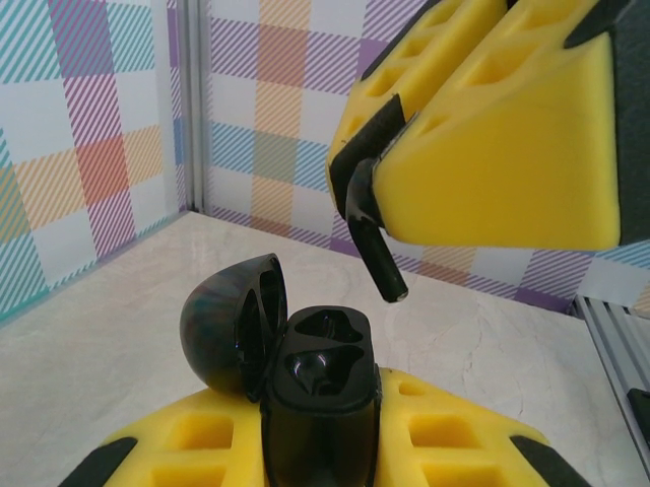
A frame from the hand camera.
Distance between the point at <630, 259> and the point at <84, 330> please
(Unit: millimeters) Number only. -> 794
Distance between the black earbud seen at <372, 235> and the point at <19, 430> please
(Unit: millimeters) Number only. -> 428
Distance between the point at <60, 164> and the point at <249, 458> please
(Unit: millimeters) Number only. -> 589
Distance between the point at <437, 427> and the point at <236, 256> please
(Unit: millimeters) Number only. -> 611
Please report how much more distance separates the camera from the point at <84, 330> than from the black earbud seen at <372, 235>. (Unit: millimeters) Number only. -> 388
